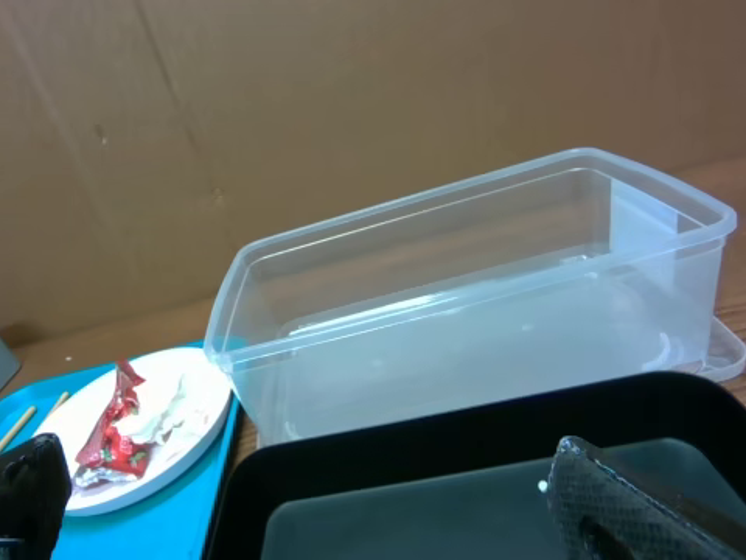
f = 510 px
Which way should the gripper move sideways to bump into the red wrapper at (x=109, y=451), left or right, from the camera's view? Left.
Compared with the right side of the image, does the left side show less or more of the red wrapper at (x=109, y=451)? More.
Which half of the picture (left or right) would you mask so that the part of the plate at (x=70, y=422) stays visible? Right.
